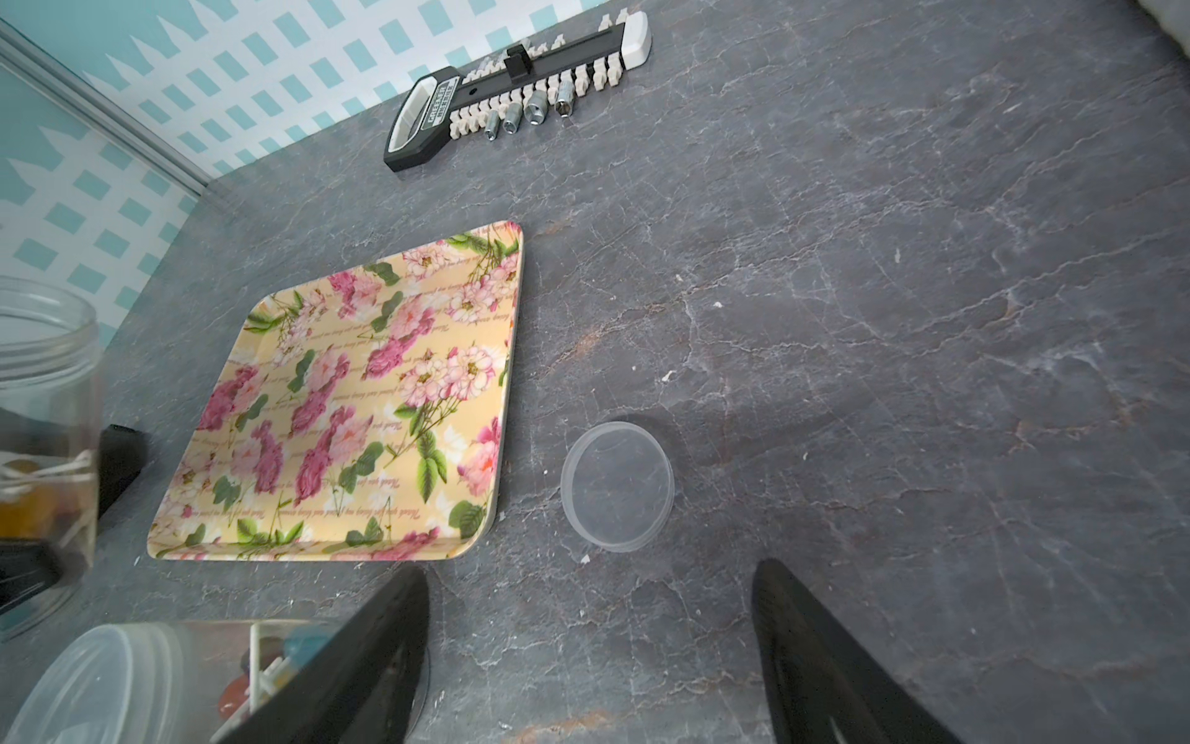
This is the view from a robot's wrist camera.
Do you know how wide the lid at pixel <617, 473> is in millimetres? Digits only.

56

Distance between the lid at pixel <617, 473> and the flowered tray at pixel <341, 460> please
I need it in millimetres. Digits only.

195

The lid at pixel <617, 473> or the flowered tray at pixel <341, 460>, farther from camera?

flowered tray

